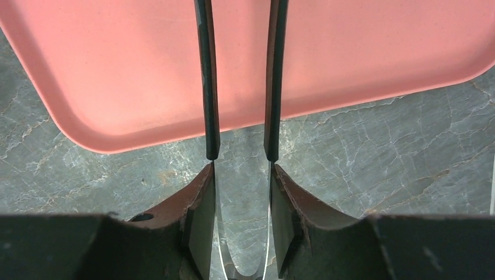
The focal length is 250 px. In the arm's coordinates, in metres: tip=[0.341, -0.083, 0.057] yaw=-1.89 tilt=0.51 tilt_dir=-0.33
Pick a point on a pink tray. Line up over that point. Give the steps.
Pink tray: pixel (362, 52)
Spot straight below the gripper: (244, 139)
Error right in the image: about 0.078 m
Error up in the image: about 0.064 m
Image right, in the arm's axes = (cos(yaw), sin(yaw)) = (cos(-1.89), sin(-1.89)) = (-0.314, -0.949)
Image up, in the arm's axes = (-sin(yaw), cos(yaw)) = (0.949, -0.314)
Move = error right * image right + error up * image up = 0.078 * (-0.314, -0.949) + 0.064 * (0.949, -0.314) = (0.036, -0.094) m
Goal = tip + move = (0.341, -0.083) + (0.036, -0.094) = (0.377, -0.177) m
Length of the move = sqrt(0.036^2 + (-0.094)^2) = 0.101 m
Lined up already (within 0.02 m)? 0.101 >= 0.02, so no
